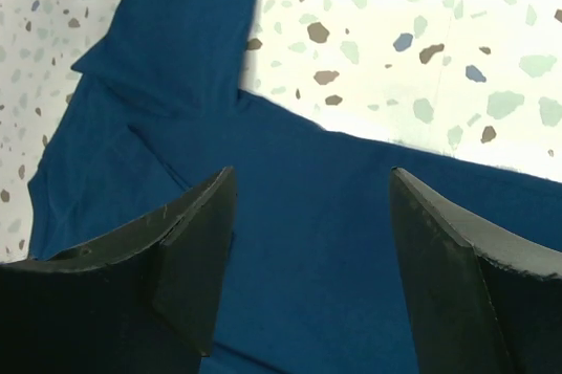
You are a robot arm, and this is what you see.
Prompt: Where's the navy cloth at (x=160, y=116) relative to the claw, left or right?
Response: left

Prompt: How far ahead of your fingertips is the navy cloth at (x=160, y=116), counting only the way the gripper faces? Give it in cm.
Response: 17.3 cm

